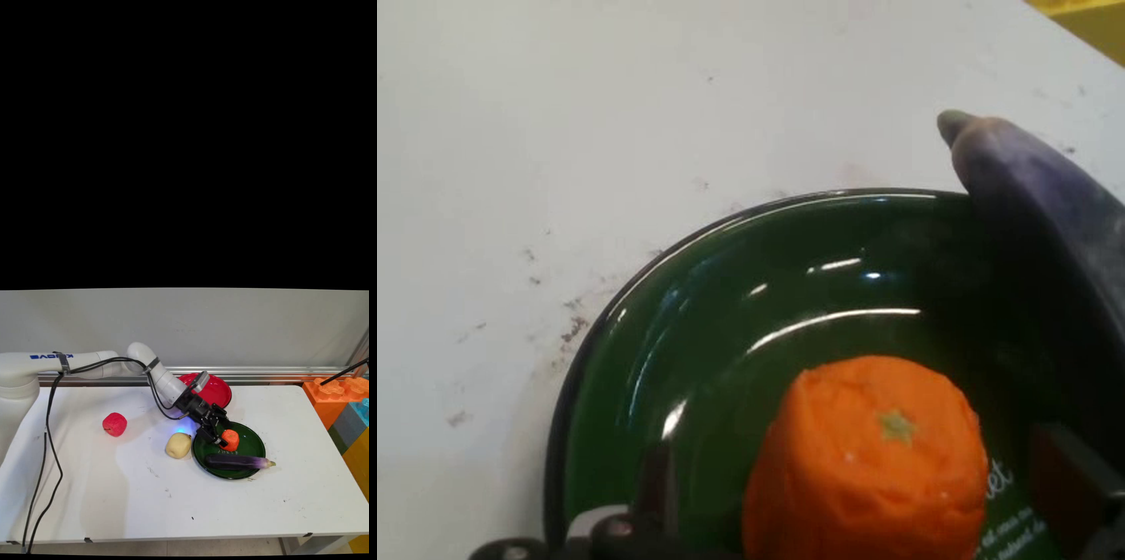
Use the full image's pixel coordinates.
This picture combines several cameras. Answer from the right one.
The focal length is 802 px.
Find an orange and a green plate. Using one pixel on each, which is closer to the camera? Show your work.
Orange: pixel (865, 470), depth ≈ 17.7 cm
Green plate: pixel (606, 399), depth ≈ 21.7 cm
Depths: 17.7 < 21.7
Answer: orange
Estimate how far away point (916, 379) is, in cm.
19.8
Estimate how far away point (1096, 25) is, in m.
1.09
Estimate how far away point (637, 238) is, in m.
0.31
